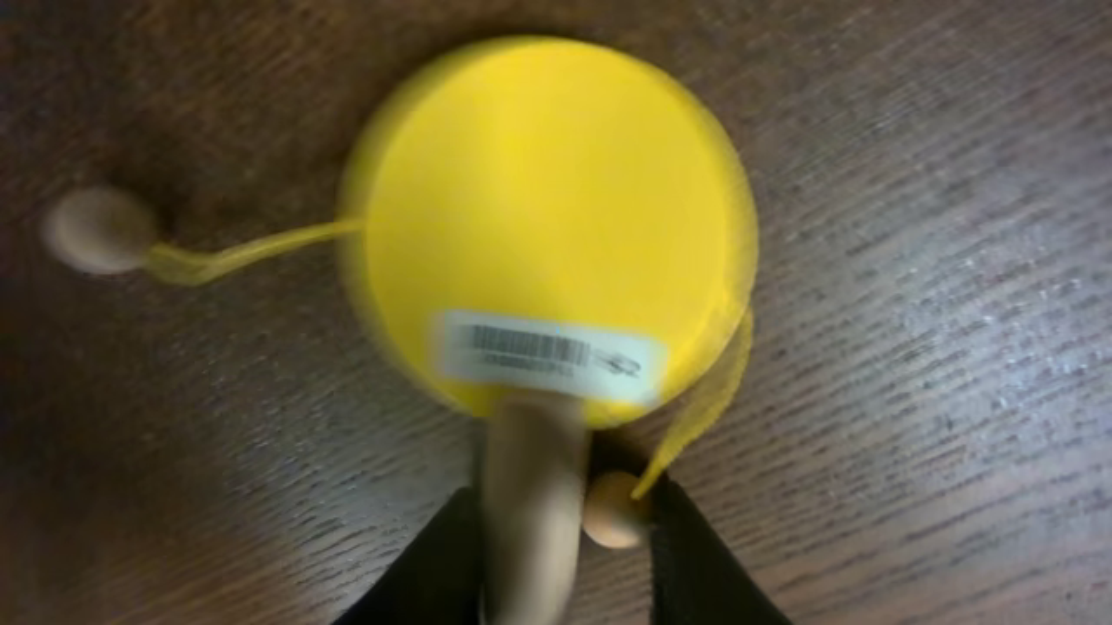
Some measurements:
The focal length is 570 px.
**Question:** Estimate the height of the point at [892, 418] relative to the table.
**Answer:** ~0.0 inches

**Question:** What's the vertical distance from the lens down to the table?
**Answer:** ~3.1 inches

